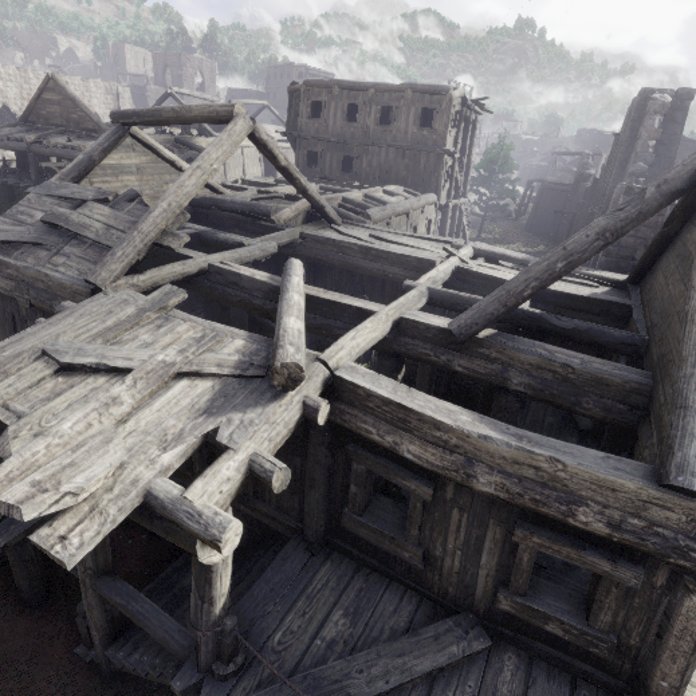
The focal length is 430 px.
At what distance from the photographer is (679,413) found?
4471mm

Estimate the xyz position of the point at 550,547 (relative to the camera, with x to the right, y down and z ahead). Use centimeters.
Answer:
(236, 232, 495)

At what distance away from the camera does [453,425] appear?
17.0ft

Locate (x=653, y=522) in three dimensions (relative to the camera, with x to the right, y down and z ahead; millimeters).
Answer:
(3181, 1808, 4368)

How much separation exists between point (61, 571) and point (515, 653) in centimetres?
878

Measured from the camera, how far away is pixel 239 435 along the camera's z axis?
497cm

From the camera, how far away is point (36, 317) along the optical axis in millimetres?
9242

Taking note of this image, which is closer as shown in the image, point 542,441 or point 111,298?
point 542,441

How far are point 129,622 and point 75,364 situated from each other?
16.1 feet

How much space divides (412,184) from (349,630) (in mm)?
22843

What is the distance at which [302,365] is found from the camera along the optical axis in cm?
531

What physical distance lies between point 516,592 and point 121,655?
19.1ft

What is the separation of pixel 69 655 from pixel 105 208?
8.59 meters

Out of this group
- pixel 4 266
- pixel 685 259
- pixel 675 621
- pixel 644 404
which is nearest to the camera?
pixel 675 621

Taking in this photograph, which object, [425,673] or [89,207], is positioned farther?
[89,207]

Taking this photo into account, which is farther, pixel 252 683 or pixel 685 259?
pixel 685 259

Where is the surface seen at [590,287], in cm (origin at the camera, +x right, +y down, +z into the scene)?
(632, -158, 1090)

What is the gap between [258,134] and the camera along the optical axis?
1026 cm

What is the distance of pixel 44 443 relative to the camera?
4.87 metres

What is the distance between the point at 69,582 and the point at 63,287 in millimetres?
5877

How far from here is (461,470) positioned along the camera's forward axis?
523 centimetres

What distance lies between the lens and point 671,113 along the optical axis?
726 inches

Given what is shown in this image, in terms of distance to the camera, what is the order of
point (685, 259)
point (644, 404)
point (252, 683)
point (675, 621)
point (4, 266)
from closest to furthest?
point (675, 621) < point (252, 683) < point (644, 404) < point (685, 259) < point (4, 266)
